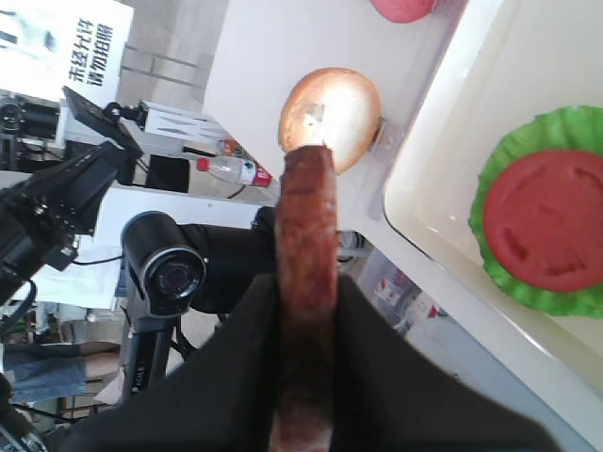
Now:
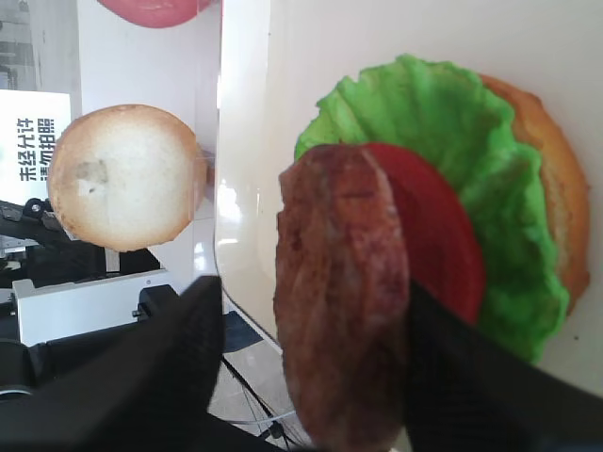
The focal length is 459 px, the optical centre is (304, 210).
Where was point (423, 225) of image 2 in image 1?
out of view
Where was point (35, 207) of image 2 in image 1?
[115, 111]
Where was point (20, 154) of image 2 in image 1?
[74, 53]
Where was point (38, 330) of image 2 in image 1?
[111, 220]
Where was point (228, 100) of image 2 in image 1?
[434, 93]
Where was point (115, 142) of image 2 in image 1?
[335, 94]
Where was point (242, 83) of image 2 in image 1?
[449, 80]
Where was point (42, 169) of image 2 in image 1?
[90, 74]
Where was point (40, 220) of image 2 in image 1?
[115, 124]
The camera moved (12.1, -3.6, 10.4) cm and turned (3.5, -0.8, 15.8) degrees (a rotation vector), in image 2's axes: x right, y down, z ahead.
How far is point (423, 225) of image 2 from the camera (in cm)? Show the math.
Match in image 1: out of view, so can't triangulate
Depth ~ 13.7 cm
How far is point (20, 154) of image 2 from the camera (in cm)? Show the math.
Match in image 1: (74, 53)
Lens distortion: small
Corrected for the turn = (74, 53) rotated by (-3.5, 0.8, -15.8) degrees = (56, 150)
Shift in x = 56 - 20 = 36 px
Pixels from centre = 56 - 304 = -248 px
Depth = (focal length * move right - pixels from centre * move ahead) / shift = (459 * 12.1 - (-248) * 10.4) / 36 = (5553.9 - (-2579.2)) / 36 = 8133.1 / 36 = 225.9 cm
